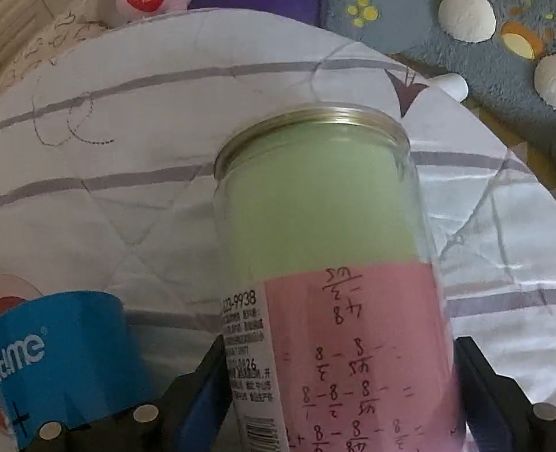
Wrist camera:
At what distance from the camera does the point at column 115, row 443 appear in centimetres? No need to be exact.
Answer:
Roughly 7 cm from the viewpoint.
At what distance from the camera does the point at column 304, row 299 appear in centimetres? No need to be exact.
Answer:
Roughly 8 cm from the viewpoint.
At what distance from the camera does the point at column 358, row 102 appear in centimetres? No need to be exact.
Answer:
Roughly 17 cm from the viewpoint.
